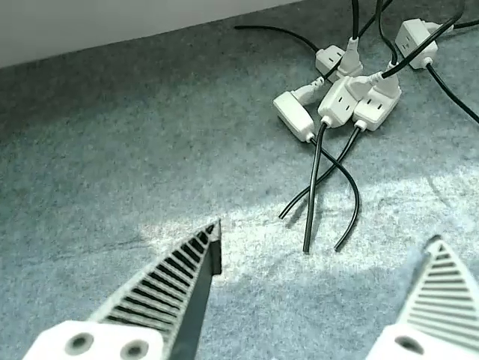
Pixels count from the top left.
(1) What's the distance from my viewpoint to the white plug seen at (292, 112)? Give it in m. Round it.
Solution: Approx. 0.34 m.
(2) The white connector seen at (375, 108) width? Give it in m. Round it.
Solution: Approx. 0.03 m.
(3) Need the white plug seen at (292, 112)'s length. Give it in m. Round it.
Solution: Approx. 0.06 m.
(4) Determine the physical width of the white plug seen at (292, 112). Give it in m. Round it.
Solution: Approx. 0.02 m.
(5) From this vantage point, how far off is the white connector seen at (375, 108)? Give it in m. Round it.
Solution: Approx. 0.34 m.
